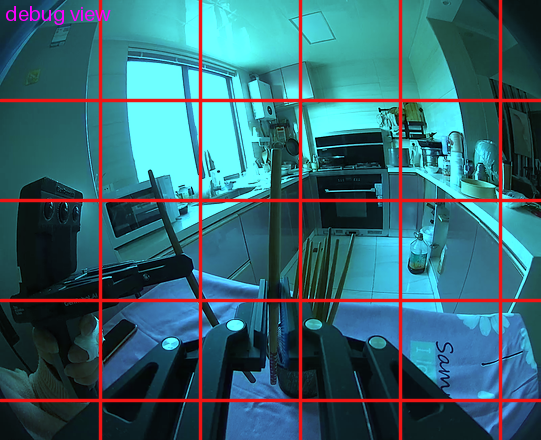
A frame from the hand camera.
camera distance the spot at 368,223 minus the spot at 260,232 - 77 cm.
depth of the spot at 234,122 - 216 cm.
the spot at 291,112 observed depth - 253 cm.
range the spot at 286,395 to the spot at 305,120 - 290 cm.
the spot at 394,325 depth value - 30 cm.
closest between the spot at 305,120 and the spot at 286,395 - The spot at 286,395.
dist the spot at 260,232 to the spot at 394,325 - 117 cm.
